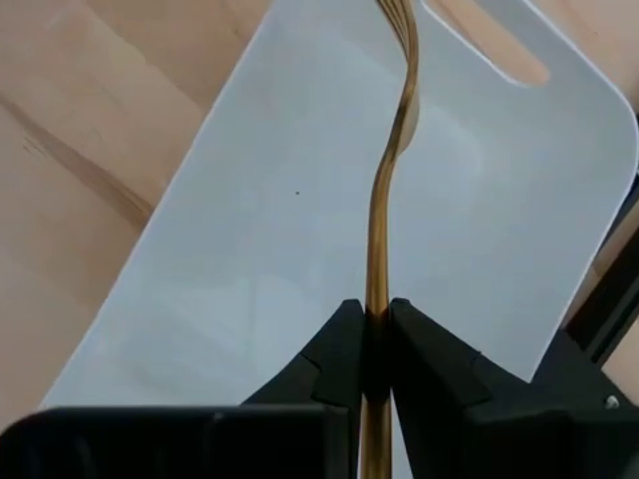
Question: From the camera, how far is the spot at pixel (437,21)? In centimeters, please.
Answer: Close to 21.3 cm.

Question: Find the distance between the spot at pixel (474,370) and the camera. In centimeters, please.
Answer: I'd estimate 6.9 cm.

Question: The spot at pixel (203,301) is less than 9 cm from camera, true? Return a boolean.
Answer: false

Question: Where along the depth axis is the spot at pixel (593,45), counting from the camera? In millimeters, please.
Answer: The camera is 243 mm from the spot at pixel (593,45).

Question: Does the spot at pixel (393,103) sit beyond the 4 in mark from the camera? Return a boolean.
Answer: true

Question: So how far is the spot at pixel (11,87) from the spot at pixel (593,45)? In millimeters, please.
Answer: That's roughly 290 mm.

